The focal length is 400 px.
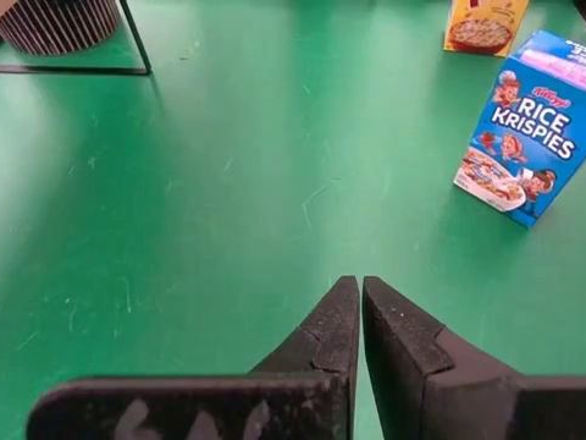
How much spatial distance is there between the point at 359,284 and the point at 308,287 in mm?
38

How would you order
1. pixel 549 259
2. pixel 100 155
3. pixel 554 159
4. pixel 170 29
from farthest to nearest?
pixel 170 29, pixel 100 155, pixel 549 259, pixel 554 159

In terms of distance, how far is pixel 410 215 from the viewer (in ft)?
1.022

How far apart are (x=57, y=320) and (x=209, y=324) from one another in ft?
0.336

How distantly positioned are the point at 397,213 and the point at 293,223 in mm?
84

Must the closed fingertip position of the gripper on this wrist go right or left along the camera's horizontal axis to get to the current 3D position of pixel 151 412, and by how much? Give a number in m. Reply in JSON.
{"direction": "left", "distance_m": 0.032}

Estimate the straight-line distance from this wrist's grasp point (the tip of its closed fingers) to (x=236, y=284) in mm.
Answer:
188

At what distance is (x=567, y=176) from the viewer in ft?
0.817

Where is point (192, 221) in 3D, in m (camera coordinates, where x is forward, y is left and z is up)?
(0.319, 0.079, -0.002)

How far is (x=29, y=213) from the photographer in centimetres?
33.3

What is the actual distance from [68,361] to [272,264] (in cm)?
14.3

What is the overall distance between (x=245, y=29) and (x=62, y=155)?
0.831 ft

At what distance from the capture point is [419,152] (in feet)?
1.156

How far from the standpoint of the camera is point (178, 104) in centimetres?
40.6

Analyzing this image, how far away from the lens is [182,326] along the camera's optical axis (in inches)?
10.57

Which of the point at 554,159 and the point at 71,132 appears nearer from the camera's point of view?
the point at 554,159

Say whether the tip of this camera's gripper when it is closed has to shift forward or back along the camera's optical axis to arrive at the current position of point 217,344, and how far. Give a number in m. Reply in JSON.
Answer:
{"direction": "forward", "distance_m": 0.152}

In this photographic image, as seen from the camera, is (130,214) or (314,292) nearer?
(314,292)

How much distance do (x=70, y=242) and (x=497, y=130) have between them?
32.6 cm

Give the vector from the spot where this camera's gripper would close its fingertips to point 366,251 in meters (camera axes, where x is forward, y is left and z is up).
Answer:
(0.186, -0.037, -0.003)

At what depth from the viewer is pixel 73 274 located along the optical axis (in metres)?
0.297

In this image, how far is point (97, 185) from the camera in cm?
34.7

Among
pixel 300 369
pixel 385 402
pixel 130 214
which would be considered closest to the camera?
pixel 300 369

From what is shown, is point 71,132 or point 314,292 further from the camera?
point 71,132

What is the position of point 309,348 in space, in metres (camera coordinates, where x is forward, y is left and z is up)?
(0.065, -0.003, -0.021)

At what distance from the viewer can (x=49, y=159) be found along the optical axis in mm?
368

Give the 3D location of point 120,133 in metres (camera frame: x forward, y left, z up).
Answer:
(0.383, 0.161, 0.080)
